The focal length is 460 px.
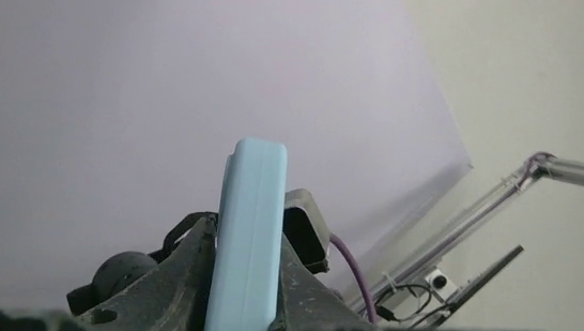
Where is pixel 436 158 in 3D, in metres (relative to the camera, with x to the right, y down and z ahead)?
(0.298, -0.015, 0.975)

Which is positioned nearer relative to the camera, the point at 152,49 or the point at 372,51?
the point at 152,49

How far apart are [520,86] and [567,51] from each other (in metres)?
0.143

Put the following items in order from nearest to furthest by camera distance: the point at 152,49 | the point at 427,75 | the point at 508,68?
the point at 152,49, the point at 427,75, the point at 508,68

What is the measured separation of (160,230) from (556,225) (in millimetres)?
968

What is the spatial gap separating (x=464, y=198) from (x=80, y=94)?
81.6 centimetres

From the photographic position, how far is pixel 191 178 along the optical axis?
74.2cm

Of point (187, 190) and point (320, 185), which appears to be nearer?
point (187, 190)

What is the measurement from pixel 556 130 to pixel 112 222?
1.005 m

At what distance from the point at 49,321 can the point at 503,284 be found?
1271 millimetres

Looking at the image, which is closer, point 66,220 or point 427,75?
point 66,220

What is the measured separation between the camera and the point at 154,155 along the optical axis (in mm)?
716

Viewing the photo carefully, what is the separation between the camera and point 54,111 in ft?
2.166

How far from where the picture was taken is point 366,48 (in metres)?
0.839

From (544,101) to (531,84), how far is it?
0.061 metres

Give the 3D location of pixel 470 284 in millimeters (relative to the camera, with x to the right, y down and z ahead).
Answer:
(296, 199, 782)

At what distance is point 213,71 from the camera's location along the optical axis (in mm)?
727

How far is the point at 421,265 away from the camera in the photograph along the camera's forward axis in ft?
2.855

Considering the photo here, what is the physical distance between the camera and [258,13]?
74.0 cm

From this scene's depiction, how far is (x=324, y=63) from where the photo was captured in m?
0.806

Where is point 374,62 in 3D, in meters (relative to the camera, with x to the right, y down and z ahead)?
(0.149, -0.185, 0.852)

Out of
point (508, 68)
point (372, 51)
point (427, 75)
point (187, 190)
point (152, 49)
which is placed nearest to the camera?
point (152, 49)

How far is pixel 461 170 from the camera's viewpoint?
3.362ft
